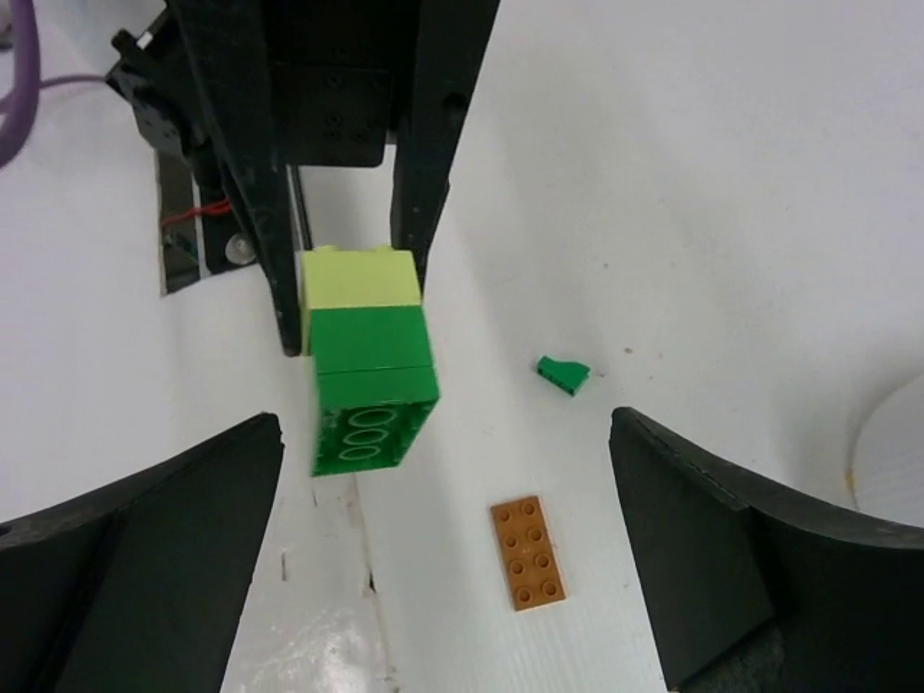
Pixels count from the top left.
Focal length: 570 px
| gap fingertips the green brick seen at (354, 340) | 3 cm |
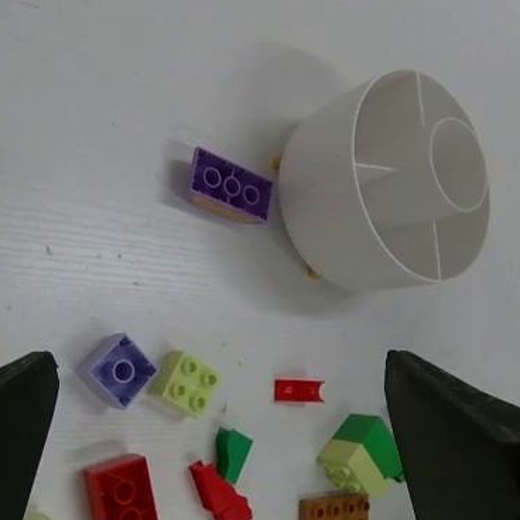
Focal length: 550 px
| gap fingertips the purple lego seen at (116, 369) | 19 cm |
